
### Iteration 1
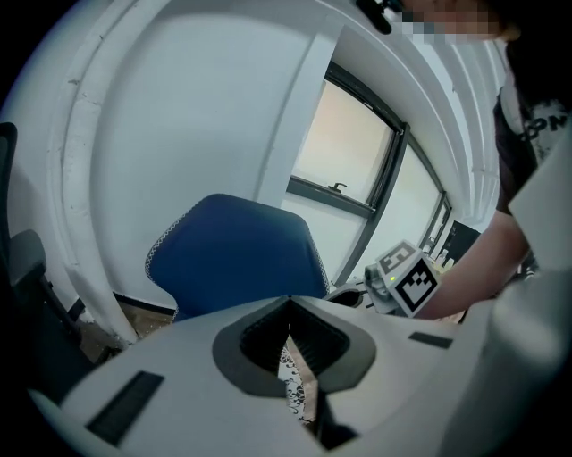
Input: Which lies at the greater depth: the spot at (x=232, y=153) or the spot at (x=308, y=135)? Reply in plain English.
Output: The spot at (x=308, y=135) is the more distant one.
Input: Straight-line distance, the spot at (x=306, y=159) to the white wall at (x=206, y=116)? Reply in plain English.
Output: Roughly 0.527 m.
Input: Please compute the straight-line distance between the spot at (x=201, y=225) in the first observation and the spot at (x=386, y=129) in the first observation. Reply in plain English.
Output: Straight line: 1.231 m.

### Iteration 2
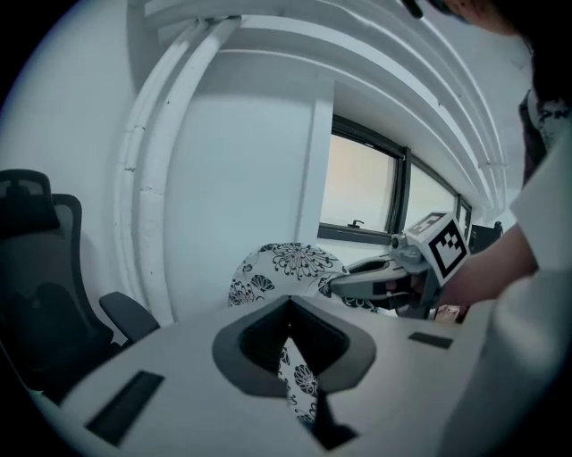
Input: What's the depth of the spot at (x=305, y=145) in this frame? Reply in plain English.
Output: It's roughly 0.515 m from the lens.
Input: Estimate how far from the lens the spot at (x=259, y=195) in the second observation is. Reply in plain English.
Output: It's roughly 0.533 m from the lens.
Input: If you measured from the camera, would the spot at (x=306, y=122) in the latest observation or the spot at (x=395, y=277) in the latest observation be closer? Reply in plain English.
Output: The spot at (x=395, y=277) in the latest observation is nearer the lens.
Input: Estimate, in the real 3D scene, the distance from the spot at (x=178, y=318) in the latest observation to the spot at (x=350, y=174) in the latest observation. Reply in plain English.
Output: 1.418 m
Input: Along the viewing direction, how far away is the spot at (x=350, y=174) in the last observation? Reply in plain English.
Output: Maybe 0.827 m.
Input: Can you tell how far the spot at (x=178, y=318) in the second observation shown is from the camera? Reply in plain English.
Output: Somewhere near 0.578 m.
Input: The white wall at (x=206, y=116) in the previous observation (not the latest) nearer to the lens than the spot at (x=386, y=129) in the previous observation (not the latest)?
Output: yes
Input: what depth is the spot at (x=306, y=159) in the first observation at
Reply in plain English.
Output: Looks like 0.689 m.
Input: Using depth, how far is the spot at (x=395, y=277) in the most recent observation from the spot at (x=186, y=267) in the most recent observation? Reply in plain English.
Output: Roughly 0.738 m.
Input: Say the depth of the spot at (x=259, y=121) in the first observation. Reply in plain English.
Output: The spot at (x=259, y=121) in the first observation sits about 0.351 m away.
